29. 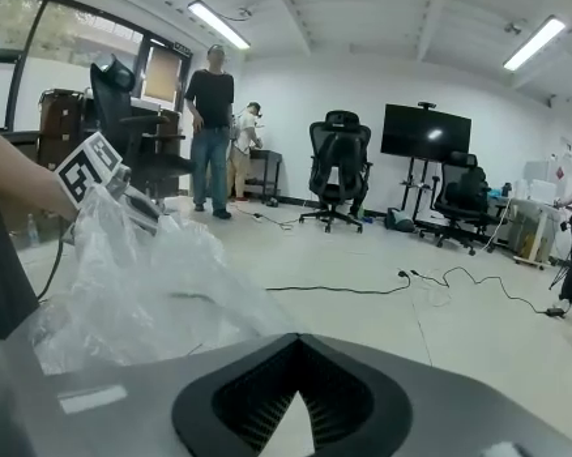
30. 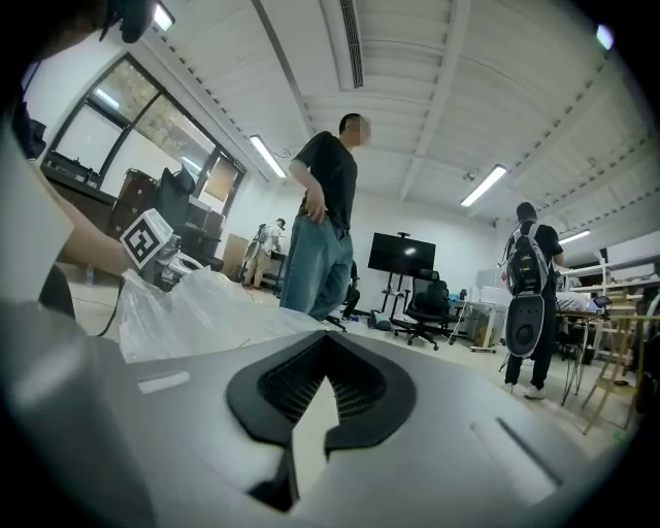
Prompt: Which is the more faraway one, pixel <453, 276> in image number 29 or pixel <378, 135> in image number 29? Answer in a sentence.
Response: Pixel <378, 135> in image number 29 is farther.

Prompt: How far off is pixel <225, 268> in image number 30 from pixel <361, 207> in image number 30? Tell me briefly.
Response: About 3.31 metres.

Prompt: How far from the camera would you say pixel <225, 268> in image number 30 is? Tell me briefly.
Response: Somewhere near 3.02 metres.

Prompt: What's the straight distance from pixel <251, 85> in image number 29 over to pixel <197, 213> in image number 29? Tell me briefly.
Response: Close to 2.77 metres.

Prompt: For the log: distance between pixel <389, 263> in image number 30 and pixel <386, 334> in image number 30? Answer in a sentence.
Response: I get 1.23 metres.

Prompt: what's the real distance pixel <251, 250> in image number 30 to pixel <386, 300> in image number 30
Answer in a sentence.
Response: I get 2.76 metres.

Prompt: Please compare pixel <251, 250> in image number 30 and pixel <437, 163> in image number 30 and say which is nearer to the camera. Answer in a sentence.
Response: Pretty sure it's pixel <437, 163> in image number 30.

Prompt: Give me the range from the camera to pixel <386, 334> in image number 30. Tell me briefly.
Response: Estimated at 2.11 metres.

